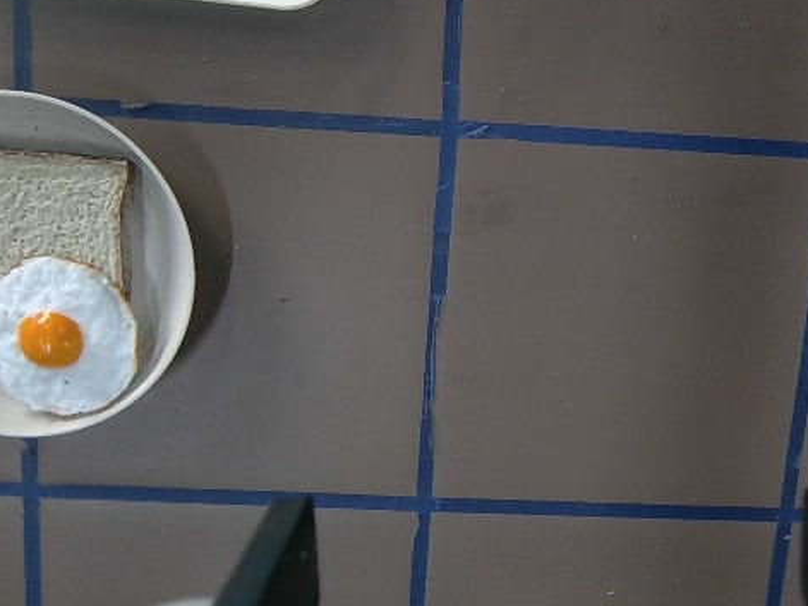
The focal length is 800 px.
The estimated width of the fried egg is 9.2 centimetres.
